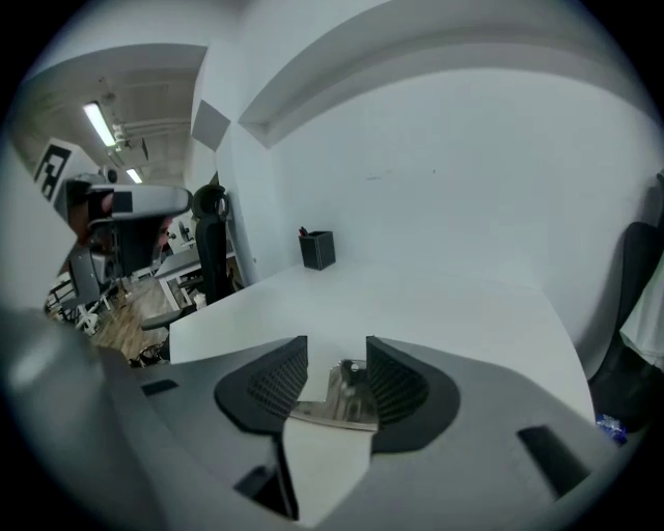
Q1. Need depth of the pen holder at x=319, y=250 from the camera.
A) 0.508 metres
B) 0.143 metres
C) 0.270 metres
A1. A) 0.508 metres

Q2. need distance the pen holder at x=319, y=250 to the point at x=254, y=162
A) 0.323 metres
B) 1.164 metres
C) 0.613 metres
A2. C) 0.613 metres

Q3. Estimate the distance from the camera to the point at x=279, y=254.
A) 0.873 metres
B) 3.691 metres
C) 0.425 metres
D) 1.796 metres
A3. A) 0.873 metres

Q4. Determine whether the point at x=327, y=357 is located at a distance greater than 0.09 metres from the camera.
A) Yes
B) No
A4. A) Yes

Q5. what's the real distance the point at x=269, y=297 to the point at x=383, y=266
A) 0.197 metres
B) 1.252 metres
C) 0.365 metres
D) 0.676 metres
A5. C) 0.365 metres

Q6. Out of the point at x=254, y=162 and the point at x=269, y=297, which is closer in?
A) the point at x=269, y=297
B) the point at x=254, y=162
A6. A) the point at x=269, y=297

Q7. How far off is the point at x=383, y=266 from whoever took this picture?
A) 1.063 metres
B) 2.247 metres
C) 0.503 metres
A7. C) 0.503 metres

